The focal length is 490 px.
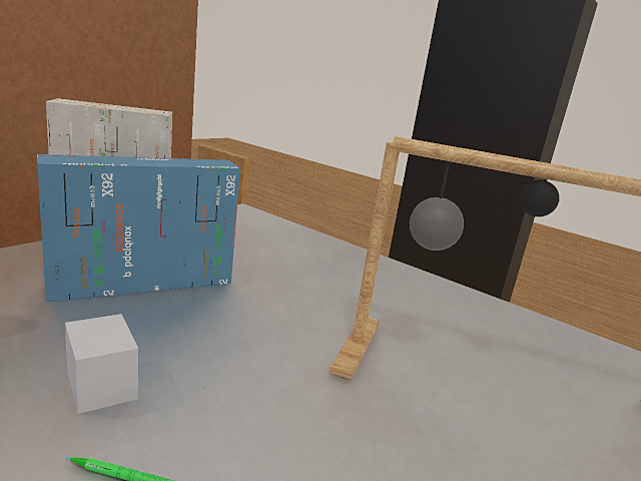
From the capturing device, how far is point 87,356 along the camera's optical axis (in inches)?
19.34

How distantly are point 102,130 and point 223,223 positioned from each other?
0.850 ft

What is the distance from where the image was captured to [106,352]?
502 millimetres

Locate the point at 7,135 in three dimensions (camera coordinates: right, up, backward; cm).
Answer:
(-65.6, 21.9, -101.7)

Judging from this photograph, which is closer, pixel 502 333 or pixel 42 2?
pixel 502 333

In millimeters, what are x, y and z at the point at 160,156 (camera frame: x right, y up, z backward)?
(-277, 145, -841)

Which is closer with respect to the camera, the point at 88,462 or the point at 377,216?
the point at 88,462

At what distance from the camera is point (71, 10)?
1042 millimetres

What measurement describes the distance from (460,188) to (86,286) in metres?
1.560

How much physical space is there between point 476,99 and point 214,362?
1.590 metres

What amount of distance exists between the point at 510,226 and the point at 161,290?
57.96 inches

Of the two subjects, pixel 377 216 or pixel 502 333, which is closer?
pixel 377 216

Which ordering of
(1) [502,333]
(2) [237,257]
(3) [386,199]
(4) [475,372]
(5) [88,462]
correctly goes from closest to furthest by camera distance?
(5) [88,462], (3) [386,199], (4) [475,372], (1) [502,333], (2) [237,257]

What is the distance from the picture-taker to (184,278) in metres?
0.794

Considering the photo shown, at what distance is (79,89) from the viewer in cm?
110.6

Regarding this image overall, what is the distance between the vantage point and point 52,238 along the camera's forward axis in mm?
675

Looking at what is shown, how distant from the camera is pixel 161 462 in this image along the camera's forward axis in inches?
18.12

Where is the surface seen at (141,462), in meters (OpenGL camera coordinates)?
(-0.168, -0.209, -0.457)

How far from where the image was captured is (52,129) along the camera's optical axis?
0.798 metres

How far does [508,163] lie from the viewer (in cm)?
55.6

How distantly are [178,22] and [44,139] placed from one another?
1.490ft

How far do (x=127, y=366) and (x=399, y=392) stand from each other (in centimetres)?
32.5

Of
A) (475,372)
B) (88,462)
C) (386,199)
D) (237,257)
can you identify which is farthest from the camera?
(237,257)
